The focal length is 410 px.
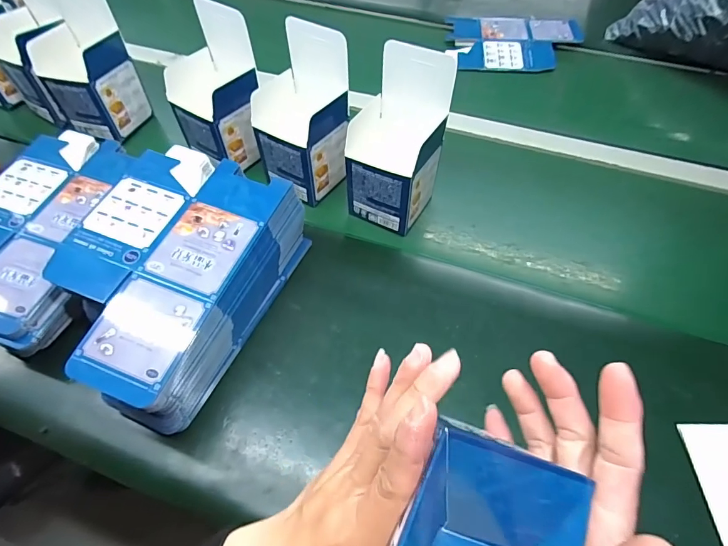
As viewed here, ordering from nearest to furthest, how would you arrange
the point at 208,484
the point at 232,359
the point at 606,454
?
the point at 606,454, the point at 208,484, the point at 232,359

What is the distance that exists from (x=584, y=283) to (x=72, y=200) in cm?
56.9

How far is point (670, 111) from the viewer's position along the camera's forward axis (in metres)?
0.74

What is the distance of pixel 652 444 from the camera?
1.215 ft

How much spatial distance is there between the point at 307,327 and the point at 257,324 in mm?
52

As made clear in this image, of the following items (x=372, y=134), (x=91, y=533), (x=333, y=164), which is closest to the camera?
(x=372, y=134)

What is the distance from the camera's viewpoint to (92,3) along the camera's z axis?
1.678 ft

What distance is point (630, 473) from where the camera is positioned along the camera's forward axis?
182 millimetres

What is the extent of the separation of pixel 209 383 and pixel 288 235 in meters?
0.17

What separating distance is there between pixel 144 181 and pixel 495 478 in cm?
39.9

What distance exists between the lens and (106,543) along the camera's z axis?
0.92 metres

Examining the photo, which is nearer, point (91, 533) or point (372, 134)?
point (372, 134)

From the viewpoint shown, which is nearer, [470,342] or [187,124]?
[470,342]

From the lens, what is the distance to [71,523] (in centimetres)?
91.4

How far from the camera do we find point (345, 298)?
0.46 m

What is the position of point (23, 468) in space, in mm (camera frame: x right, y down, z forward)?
(-451, 258, 546)

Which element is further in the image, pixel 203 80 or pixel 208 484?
pixel 203 80

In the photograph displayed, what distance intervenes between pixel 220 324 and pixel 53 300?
0.17 metres

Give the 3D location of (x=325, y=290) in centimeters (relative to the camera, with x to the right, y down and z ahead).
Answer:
(-4.3, 1.9, 46.0)

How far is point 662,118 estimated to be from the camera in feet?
2.45

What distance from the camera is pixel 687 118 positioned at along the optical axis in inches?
28.65

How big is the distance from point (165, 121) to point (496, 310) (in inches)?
22.30

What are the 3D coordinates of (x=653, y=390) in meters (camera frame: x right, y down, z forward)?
(0.278, 0.113, 0.397)
